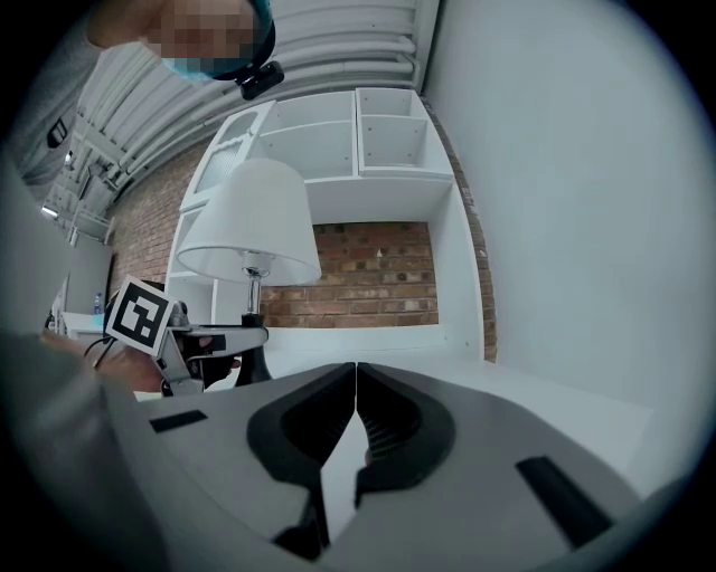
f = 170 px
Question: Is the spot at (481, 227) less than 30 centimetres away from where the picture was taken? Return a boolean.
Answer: False

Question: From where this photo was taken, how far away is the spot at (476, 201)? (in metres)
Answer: 0.726 metres.

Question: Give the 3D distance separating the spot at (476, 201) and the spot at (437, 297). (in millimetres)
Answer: 585 millimetres.

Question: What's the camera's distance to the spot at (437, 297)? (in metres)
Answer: 0.605 metres.

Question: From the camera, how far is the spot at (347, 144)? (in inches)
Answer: 23.3 inches.

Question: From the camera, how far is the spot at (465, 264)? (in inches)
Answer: 16.4 inches.

